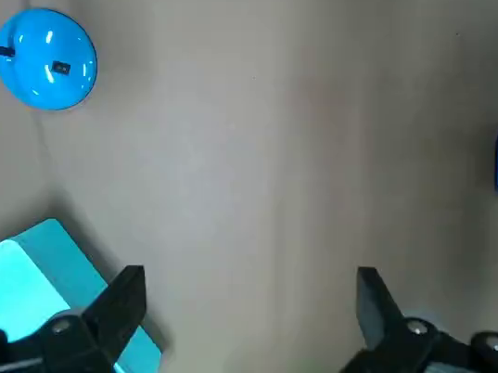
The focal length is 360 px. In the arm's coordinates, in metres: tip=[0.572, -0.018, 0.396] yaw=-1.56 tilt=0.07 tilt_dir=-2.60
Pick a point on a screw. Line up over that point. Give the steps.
Screw: at (496, 342)
Going straight down, the gripper lands at: (262, 139)
Error right in the image ~ 0.062 m
Error up in the image ~ 0.015 m (measured in the arm's xy plane; from this camera angle, the point appears below the landing spot)
Image right, in the arm's axes = (cos(yaw), sin(yaw)) = (cos(-1.56), sin(-1.56)) = (0.011, -1.000)
Image up, in the arm's axes = (-sin(yaw), cos(yaw)) = (1.000, 0.011)
Move = error right * image right + error up * image up = 0.062 * (0.011, -1.000) + 0.015 * (1.000, 0.011) = (0.016, -0.062) m
Goal = tip + move = (0.572, -0.018) + (0.016, -0.062) = (0.588, -0.080) m
Length of the move = sqrt(0.016**2 + (-0.062)**2) = 0.064 m
Lined up already (within 0.02 m)? 0.064 >= 0.02, so no
